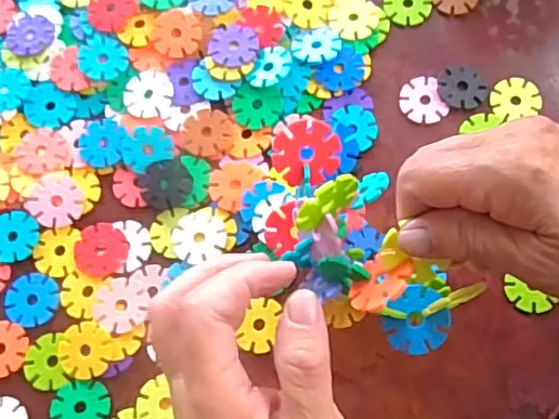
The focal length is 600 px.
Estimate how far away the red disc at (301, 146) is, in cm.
28.0
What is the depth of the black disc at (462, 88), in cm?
38.1
